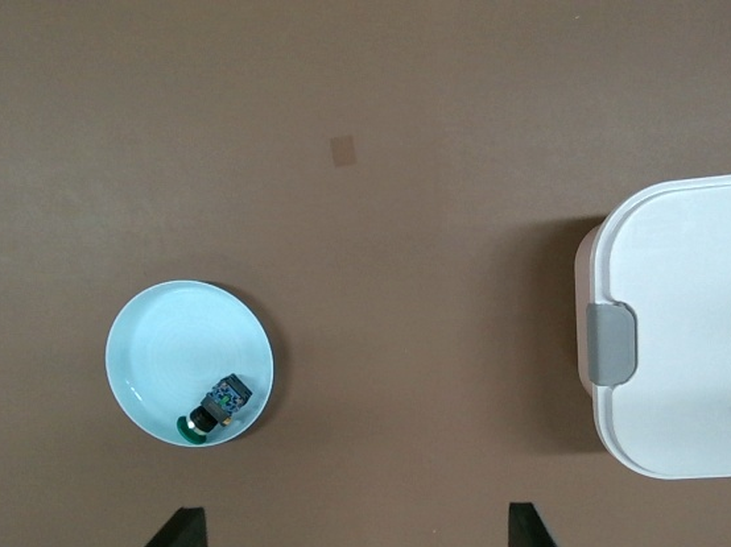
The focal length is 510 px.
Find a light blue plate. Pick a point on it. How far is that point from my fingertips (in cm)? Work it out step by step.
Where the fingertips would meet: at (361, 515), depth ≈ 16.4 cm
Light blue plate: at (185, 335), depth ≈ 56.4 cm
Forward = object depth − fingertip depth = 56.4 − 16.4 = 40.0 cm
Right of the fingertips ≈ -22.0 cm
Down from the fingertips ≈ -4.7 cm
Straight-line distance = √(forward² + right² + down²) = √(40.0² + (-22.0)² + (-4.7)²) = 45.9 cm
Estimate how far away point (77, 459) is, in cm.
59.3
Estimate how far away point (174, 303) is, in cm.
55.9
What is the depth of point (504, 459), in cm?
57.0
